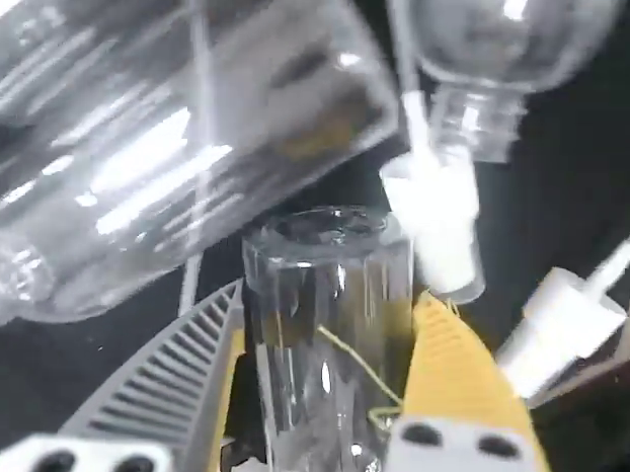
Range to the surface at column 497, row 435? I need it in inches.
3.1

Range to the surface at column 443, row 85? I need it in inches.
4.2

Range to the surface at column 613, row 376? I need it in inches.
6.8

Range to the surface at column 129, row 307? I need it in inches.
5.7

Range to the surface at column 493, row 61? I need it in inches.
3.8

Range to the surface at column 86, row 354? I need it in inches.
5.9

